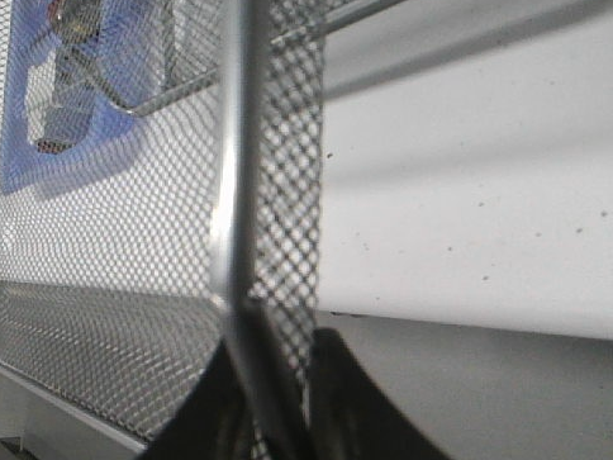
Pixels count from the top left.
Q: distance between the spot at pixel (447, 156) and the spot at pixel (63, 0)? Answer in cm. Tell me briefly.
Best guess: 20.0 centimetres.
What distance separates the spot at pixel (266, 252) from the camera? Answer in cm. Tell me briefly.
Approximately 8.7 centimetres.
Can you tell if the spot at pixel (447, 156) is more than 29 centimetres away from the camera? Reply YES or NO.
NO.
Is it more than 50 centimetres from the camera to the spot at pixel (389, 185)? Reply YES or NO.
NO.
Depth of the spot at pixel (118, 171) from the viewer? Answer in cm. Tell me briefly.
It's 25.9 centimetres away.
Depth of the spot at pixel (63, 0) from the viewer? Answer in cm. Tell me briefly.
About 28.7 centimetres.
